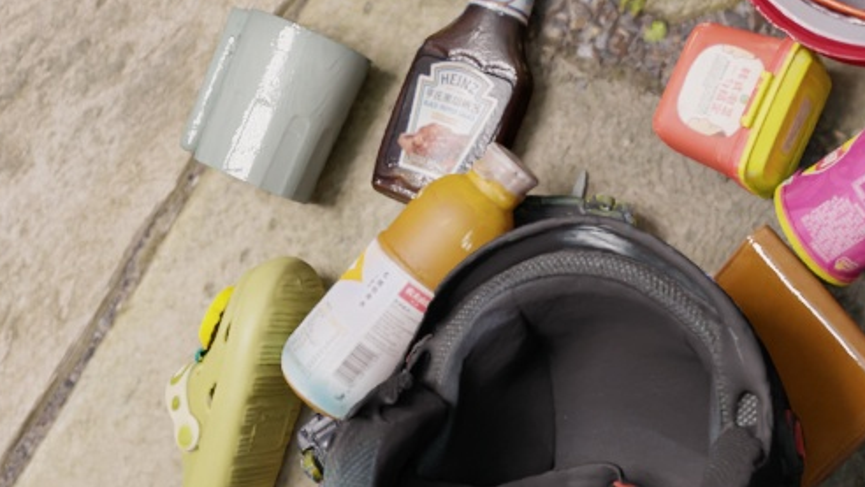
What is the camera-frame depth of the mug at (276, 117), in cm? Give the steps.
Edge pixels: (305, 27), (240, 181)
Physical size parallel to the image plane ≈ 10.8 cm
Apparent size = √((305 - 240)² + (181 - 27)²) = 167 px
Focal length ≈ 1610 px
Depth = focal length · physical size / apparent size = 1610 · 10.8 / 167 = 104.1 cm
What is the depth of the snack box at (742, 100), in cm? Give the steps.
Edge pixels: (788, 37), (722, 175)
Physical size parallel to the image plane ≈ 9.1 cm
Apparent size = √((788 - 722)² + (175 - 37)²) = 153 px
Depth = focal length · physical size / apparent size = 1610 · 9.1 / 153 = 95.8 cm
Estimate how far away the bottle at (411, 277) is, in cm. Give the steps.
Edge pixels: (513, 154), (300, 398)
Physical size parallel to the image plane ≈ 19.4 cm
Apparent size = √((513 - 300)² + (398 - 154)²) = 324 px
Depth = focal length · physical size / apparent size = 1610 · 19.4 / 324 = 96.4 cm
